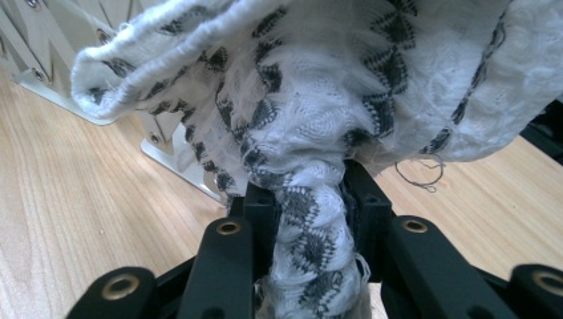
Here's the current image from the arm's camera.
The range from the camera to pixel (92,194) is 7 inches.
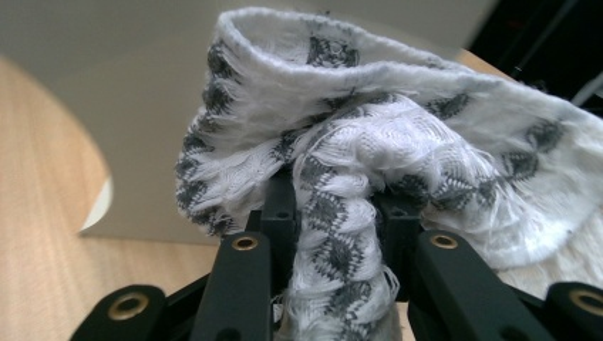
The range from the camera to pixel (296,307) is 3 inches.
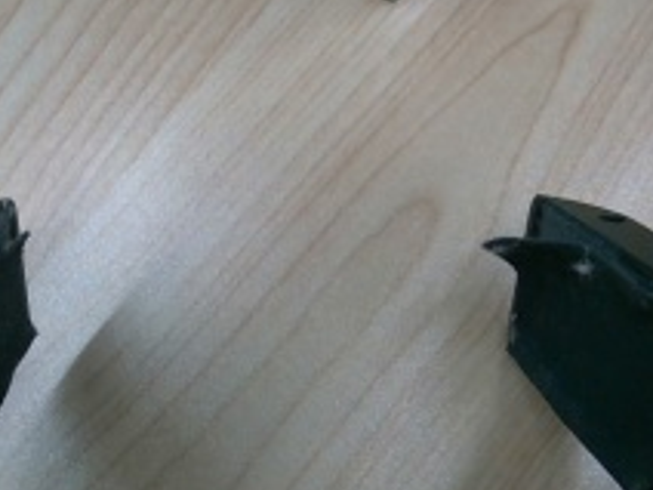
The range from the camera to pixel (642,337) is 3 inches.
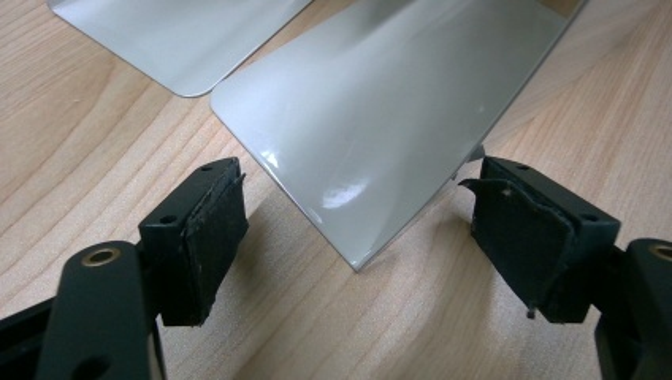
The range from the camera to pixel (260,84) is 5 inches.
